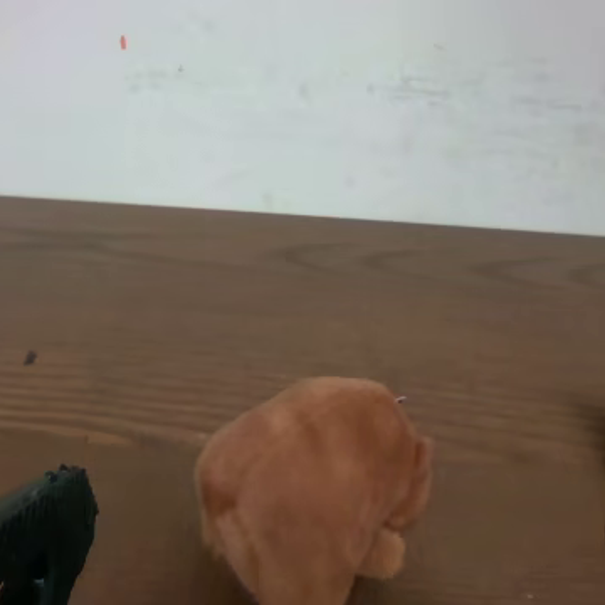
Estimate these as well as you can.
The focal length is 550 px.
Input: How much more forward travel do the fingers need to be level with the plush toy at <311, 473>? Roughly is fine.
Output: 0.09 metres.
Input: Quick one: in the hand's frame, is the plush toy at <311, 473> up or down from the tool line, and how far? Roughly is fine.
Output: Down 0.08 metres.
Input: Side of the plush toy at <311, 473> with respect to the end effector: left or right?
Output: Left.
